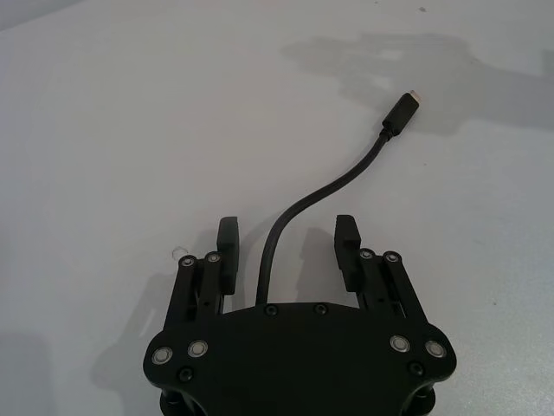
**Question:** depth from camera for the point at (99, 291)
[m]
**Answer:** About 0.177 m from the camera.

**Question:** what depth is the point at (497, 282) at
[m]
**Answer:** It's about 0.180 m away.

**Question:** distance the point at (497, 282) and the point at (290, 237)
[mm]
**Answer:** Looks like 113 mm.

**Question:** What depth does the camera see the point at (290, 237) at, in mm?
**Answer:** Close to 193 mm.

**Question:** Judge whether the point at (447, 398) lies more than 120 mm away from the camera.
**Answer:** yes

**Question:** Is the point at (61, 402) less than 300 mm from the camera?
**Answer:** yes

